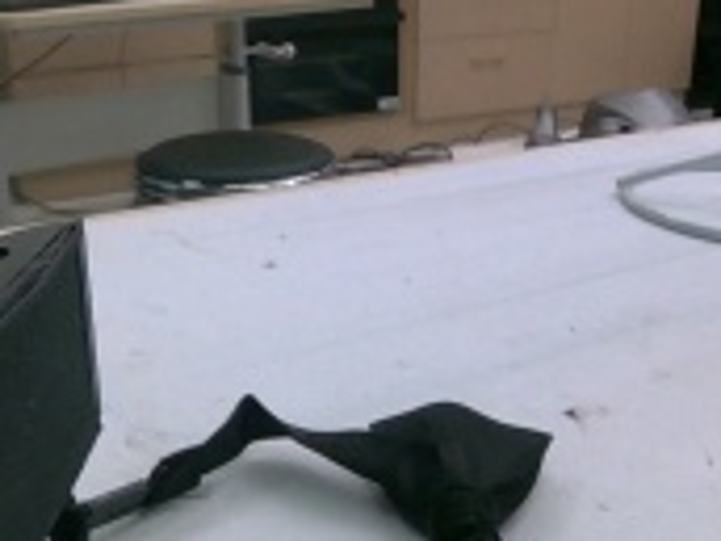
Question: What's the depth to point (559,295)? Tell me briefly.
Answer: Roughly 349 millimeters from the viewpoint.

Question: Let me know the depth of point (270,10). Tell me briefly.
Answer: Looks like 1601 millimeters.

Question: Between point (383,90) and point (362,266), what's closest to the camera? Answer in a sentence.
Answer: Point (362,266) is in front.

Question: How much farther away does point (500,2) sit than point (10,492)? Tell me briefly.
Answer: 3015 millimeters.

Question: What is the depth value of point (10,358)? Answer in a sentence.
Answer: Point (10,358) sits about 80 millimeters away.

Question: how far apart point (270,10) and point (10,358)
Answer in a sentence.
Answer: It's about 1598 millimeters.

Question: Say how far point (559,295) is from point (500,2). Tell me briefly.
Answer: Looks like 2929 millimeters.

